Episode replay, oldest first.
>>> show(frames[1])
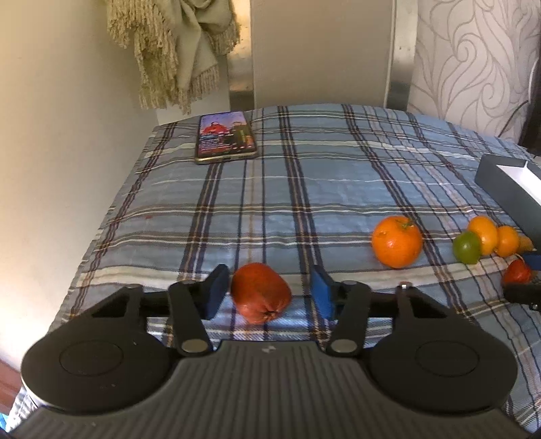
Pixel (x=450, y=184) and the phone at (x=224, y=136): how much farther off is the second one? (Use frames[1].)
The extra depth of the phone at (x=224, y=136) over pixel (x=450, y=184) is 7.8 cm.
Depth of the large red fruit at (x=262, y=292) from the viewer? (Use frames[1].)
The camera sees the large red fruit at (x=262, y=292) at a depth of 13.0 cm.
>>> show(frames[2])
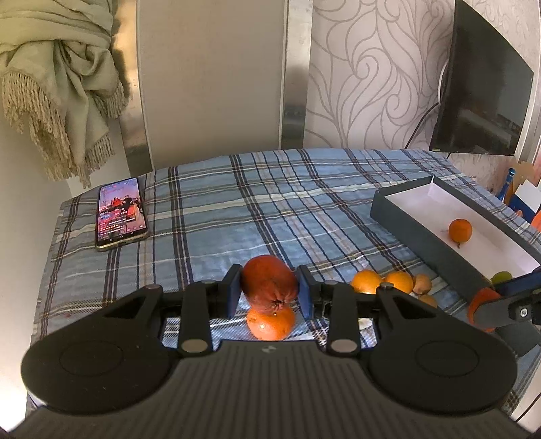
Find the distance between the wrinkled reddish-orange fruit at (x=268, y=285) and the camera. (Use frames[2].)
The range from the camera to the wrinkled reddish-orange fruit at (x=268, y=285) is 13.2 cm.
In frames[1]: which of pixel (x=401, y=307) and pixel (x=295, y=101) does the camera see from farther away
Of pixel (x=401, y=307) and pixel (x=295, y=101), the more remote from the camera is pixel (x=295, y=101).
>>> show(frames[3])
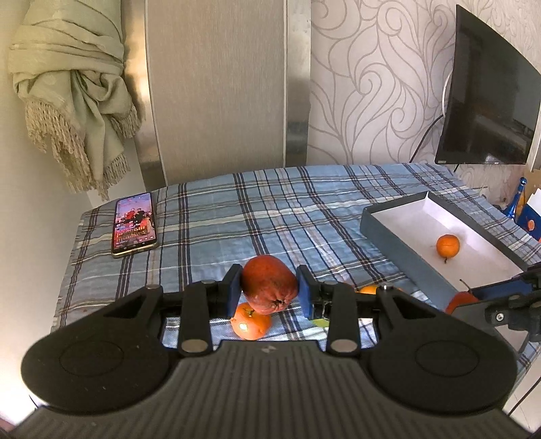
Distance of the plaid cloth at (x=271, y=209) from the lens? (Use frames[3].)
The depth of the plaid cloth at (x=271, y=209) is 42.1 cm.
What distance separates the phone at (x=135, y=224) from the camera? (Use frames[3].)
Relative to the camera, the phone at (x=135, y=224) sits at a depth of 37.5 cm.
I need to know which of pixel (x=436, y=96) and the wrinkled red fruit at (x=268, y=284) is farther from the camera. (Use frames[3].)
Out of pixel (x=436, y=96) and the wrinkled red fruit at (x=268, y=284), the one further from the camera is pixel (x=436, y=96).
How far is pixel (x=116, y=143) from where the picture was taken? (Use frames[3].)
The camera is separated from pixel (x=116, y=143) by 40.6 cm.
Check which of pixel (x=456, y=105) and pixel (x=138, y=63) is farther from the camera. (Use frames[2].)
Of pixel (x=456, y=105) and pixel (x=138, y=63), the camera is farther from pixel (x=456, y=105).
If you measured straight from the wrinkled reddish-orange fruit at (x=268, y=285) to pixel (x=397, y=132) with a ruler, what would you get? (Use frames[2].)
The real-world distance between the wrinkled reddish-orange fruit at (x=268, y=285) and pixel (x=397, y=132) is approximately 75.1 cm.
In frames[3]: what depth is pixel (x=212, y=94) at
Pixel (x=212, y=94) appears at a camera distance of 47.9 cm.
